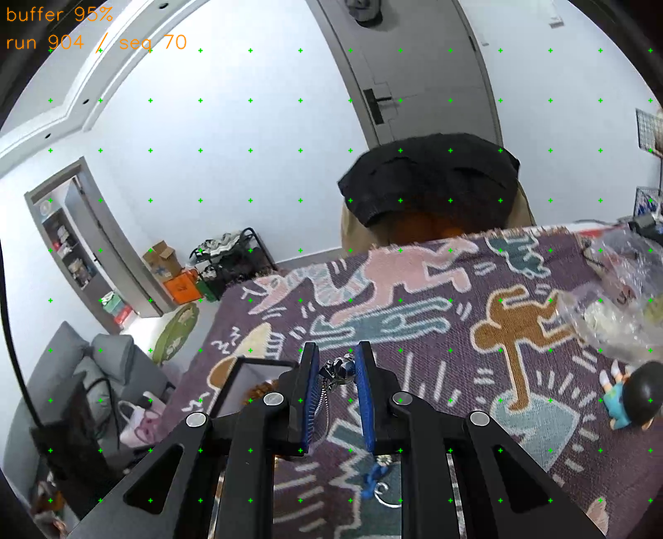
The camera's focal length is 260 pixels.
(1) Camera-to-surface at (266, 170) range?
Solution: 160.6 cm.
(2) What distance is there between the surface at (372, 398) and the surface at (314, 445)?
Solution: 23.5 cm.
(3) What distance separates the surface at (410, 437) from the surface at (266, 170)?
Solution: 183.1 cm.
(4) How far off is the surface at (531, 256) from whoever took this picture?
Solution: 34.3 cm.
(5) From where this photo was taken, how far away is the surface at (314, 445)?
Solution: 26.0 cm.
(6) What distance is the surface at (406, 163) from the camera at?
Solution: 57.2 cm.
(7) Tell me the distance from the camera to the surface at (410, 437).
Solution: 6.1 cm.
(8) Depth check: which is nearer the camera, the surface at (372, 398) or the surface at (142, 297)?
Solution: The surface at (372, 398).
